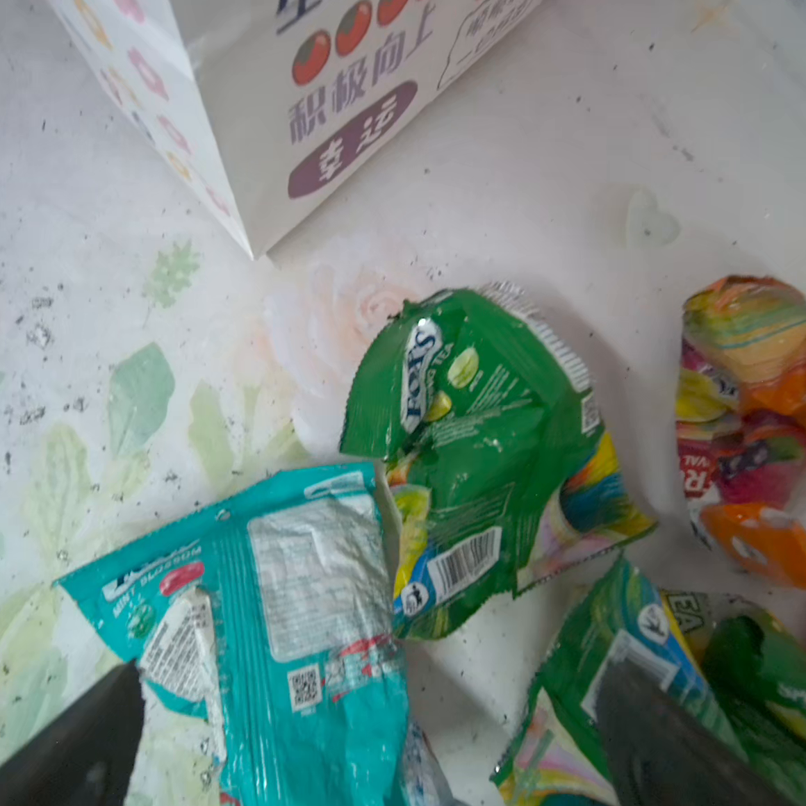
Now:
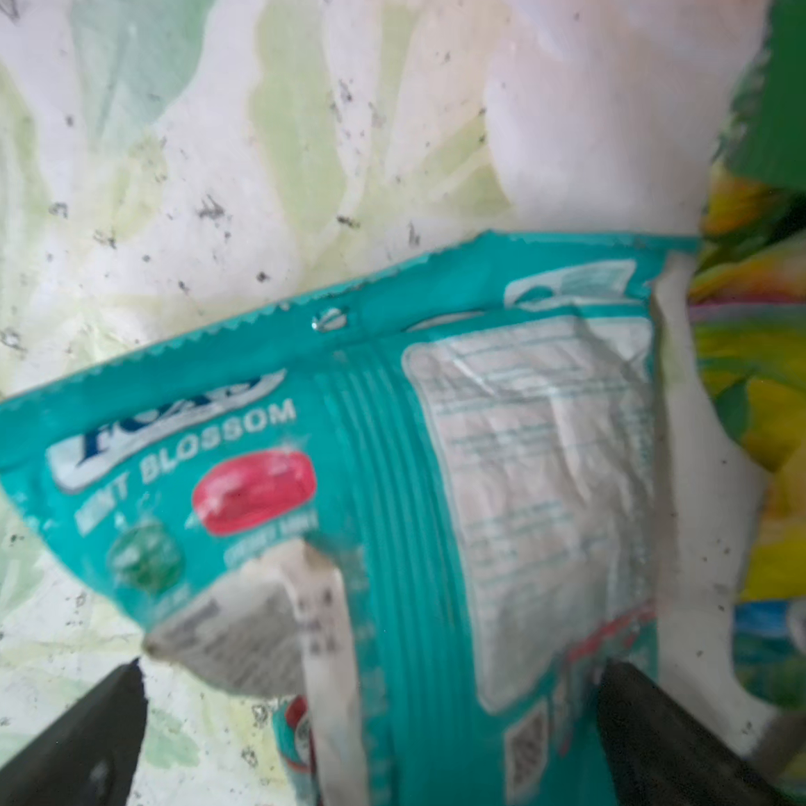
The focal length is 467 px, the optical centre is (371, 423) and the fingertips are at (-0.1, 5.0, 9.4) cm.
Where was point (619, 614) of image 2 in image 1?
[375, 634]
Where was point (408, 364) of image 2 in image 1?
[249, 526]
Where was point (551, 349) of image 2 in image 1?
[314, 512]
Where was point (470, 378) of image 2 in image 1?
[274, 528]
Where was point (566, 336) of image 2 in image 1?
[323, 506]
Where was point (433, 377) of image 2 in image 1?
[258, 529]
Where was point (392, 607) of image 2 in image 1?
[230, 613]
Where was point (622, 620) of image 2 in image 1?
[380, 639]
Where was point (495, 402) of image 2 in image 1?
[283, 536]
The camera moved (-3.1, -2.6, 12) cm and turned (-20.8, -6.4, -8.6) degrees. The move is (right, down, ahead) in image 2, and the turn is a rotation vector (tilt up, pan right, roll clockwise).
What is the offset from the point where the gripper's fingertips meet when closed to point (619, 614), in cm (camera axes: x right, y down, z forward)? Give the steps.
In image 1: (375, 634)
Lens distortion: small
Without the rotation = (375, 634) rotated by (20.8, 6.4, 8.6) degrees = (408, 455)
Parallax in x = 408 - 619 = -211 px
Pixels from centre = 408 - 371 = 37 px
Depth = (focal length * move right - pixels from centre * move ahead) / parallax = (467 * (-3.1) - 37 * 12) / (-211) = (-1447.7 - 444) / (-211) = -1891.7 / (-211) = 9.0 cm
Right of the camera ≈ 4.8 cm
Down from the camera ≈ 3.4 cm
Offset = (right, down, depth) - fingertips = (4.8, 3.4, 9.0) - (-0.1, 5.0, 9.4) = (4.9, -1.6, -0.4) cm
Between the fingers? maybe
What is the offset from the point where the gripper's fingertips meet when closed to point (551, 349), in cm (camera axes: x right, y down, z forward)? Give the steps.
In image 1: (314, 512)
Lens distortion: small
Without the rotation = (314, 512) rotated by (20.8, 6.4, 8.6) degrees = (367, 335)
Parallax in x = 367 - 551 = -184 px
Pixels from centre = 367 - 371 = -4 px
Depth = (focal length * move right - pixels from centre * move ahead) / parallax = (467 * (-3.1) - (-4) * 12) / (-184) = (-1447.7 - (-48)) / (-184) = -1399.7 / (-184) = 7.6 cm
Right of the camera = (x - centre x) * depth / focal length = (551 - 371) * 7.6 / 467 = 2.9 cm
Down from the camera = (y - centre y) * depth / focal length = (349 - 423) * 7.6 / 467 = -1.2 cm
Offset = (right, down, depth) - fingertips = (2.9, -1.2, 7.6) - (-0.1, 5.0, 9.4) = (3.0, -6.2, -1.8) cm
Between the fingers? no
